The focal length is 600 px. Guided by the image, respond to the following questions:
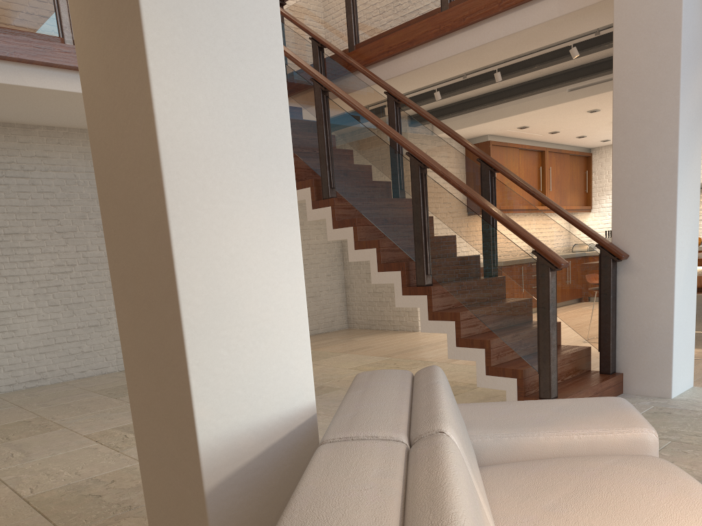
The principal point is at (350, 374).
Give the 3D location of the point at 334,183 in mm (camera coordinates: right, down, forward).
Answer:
(-142, -1616, 5067)

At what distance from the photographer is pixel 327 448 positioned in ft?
4.76

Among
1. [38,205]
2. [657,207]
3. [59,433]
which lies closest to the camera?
[657,207]

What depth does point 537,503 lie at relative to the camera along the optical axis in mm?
1793

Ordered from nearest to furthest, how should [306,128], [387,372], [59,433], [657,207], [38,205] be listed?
[387,372] → [657,207] → [59,433] → [306,128] → [38,205]

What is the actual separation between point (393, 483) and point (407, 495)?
0.05 metres

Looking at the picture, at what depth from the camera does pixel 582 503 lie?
1.75 m

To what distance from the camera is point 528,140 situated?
382 inches

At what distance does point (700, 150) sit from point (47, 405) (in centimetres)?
595

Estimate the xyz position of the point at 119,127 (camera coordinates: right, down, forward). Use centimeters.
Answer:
(-65, -70, 169)

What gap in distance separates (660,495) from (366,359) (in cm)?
524

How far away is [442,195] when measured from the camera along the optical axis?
4287mm

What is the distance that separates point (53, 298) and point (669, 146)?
6.27 metres

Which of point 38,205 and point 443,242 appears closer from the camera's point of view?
point 443,242

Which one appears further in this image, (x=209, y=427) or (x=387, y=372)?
(x=387, y=372)

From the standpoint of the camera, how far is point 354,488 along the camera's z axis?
117 centimetres

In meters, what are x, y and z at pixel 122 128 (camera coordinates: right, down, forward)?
(-0.64, -0.69, 1.68)

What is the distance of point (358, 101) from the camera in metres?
5.87

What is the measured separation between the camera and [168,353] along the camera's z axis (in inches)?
68.2

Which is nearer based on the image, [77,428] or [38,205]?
[77,428]

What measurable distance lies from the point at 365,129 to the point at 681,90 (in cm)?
219

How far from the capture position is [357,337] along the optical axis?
880cm

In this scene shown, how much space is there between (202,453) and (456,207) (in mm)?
3094
